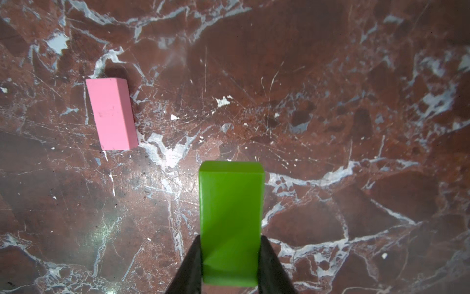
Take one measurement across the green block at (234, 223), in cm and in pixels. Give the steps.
True span: about 2.8 cm
Edge pixels: (200, 223), (260, 224)
Span in pixels = sqrt((260 - 200)^2 + (224 - 223)^2) = 60 px
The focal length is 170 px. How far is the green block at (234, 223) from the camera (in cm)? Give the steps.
Depth = focal length * true span / span in pixels = 170 * 2.8 / 60 = 7.9 cm
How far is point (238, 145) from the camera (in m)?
0.166
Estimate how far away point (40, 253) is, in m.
0.220
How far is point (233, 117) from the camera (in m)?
0.159
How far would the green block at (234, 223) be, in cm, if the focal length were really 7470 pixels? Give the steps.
Depth = focal length * true span / span in pixels = 7470 * 2.8 / 60 = 348.6 cm
